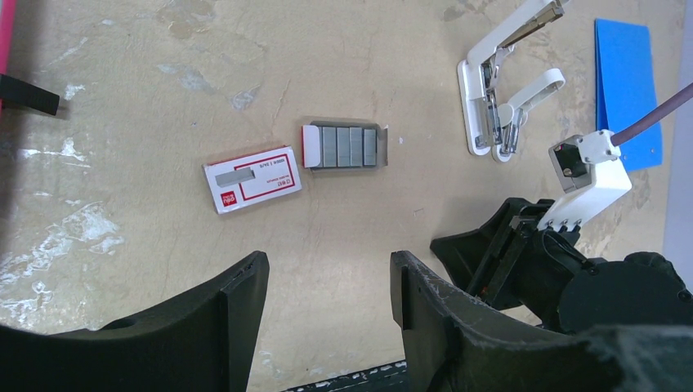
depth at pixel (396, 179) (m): 0.352
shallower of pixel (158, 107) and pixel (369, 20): pixel (158, 107)
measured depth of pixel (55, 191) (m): 0.223
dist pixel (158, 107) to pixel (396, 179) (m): 0.215
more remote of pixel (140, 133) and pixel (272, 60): pixel (272, 60)
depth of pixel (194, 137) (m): 0.261
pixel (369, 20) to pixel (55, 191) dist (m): 0.282
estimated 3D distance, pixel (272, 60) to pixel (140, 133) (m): 0.115
